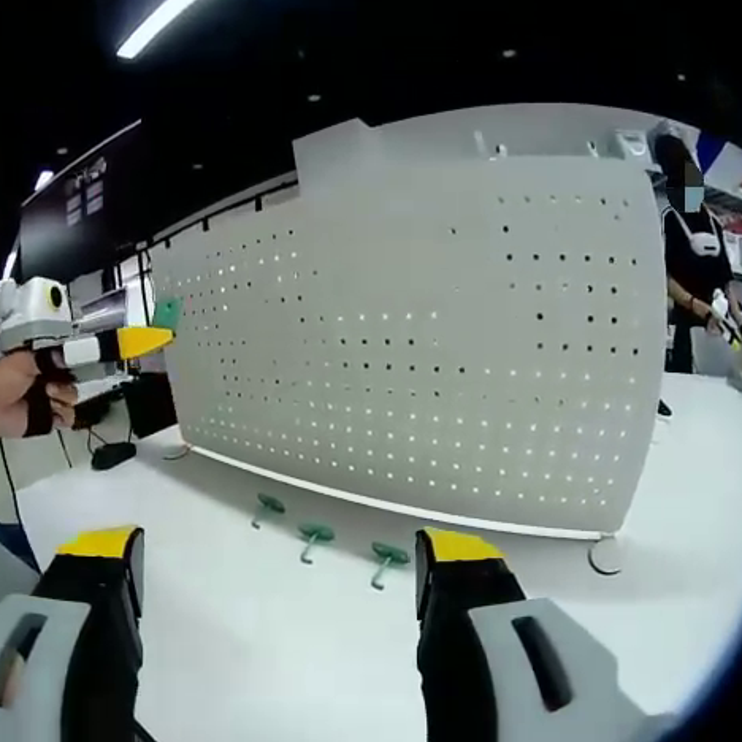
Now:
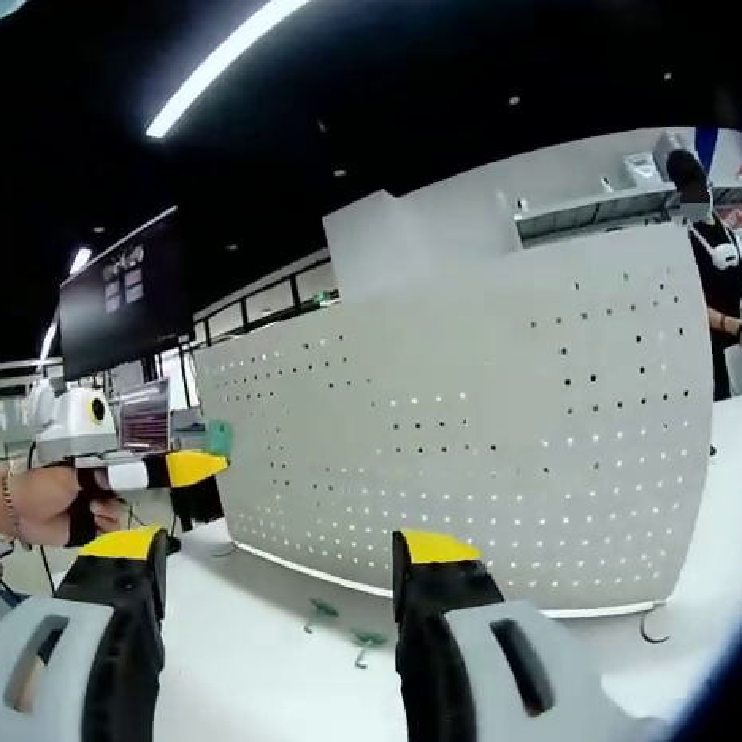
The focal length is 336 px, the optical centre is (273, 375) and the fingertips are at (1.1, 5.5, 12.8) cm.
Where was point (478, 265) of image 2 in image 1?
[440, 173]
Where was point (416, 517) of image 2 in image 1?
[361, 432]
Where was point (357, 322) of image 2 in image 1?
[312, 219]
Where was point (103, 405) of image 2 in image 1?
[61, 293]
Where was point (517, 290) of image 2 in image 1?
[478, 200]
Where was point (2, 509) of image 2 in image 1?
out of view
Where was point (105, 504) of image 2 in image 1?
[60, 388]
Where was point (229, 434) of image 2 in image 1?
[175, 310]
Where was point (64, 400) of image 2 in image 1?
[24, 289]
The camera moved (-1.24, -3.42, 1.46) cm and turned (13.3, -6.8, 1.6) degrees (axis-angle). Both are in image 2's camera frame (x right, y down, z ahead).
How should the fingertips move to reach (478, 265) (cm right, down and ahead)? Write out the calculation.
Match in image 1: (440, 173)
Lens distortion: too large to triangulate
Depth by eye: about 25.0 cm
Right of the camera: about 18.3 cm
Down from the camera: about -9.9 cm
Offset = (right, down, depth) - fingertips = (18.3, -9.9, 25.0) - (1.1, 5.5, 12.8) = (17.2, -15.4, 12.2) cm
If I closed now, would that point be between the fingertips? no
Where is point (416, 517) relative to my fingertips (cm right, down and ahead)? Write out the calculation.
Match in image 1: (361, 432)
Lens distortion: too large to triangulate
Depth by eye: about 31.9 cm
Right of the camera: about 15.5 cm
Down from the camera: about 15.5 cm
Offset = (right, down, depth) - fingertips = (15.5, 15.5, 31.9) - (1.1, 5.5, 12.8) = (14.4, 10.0, 19.1) cm
If I closed now, would that point be between the fingertips? no
